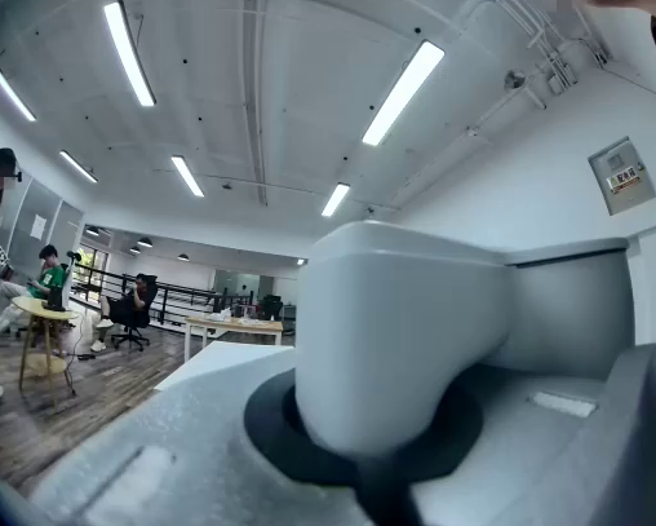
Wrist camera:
- Can you tell me which is farther away, pixel (490, 144) or pixel (217, 336)?
- Pixel (217, 336)
- Given pixel (182, 149) and pixel (186, 126), return the one closer to the camera.
- Pixel (186, 126)
- please estimate depth for pixel (304, 206)
- 4.55 meters
- For the log: distance between pixel (182, 225) and pixel (283, 206)?
- 2.46 meters
- Tell me how far into the scene pixel (182, 225) sits, measured from the camera.
- 4.06 meters
- In three-dimensional space, how far apart are pixel (217, 336) and pixel (490, 144)?
- 5.70 meters
